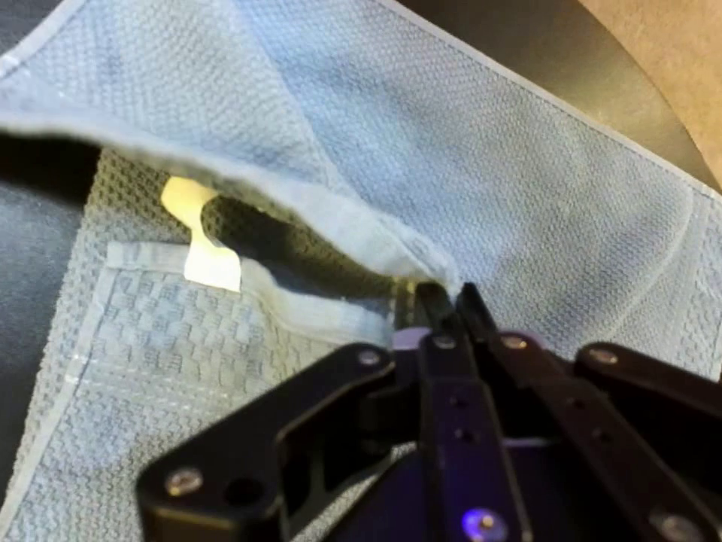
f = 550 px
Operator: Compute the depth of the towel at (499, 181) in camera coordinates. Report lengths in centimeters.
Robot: 34.5 cm.
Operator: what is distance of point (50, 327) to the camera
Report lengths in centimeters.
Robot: 23.9 cm.
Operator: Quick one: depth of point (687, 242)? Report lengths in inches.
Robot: 16.4 in.
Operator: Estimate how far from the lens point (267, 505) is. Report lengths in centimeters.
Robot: 8.7 cm.
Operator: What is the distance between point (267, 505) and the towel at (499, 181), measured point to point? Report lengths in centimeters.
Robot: 29.2 cm.
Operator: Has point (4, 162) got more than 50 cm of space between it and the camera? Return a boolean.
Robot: False
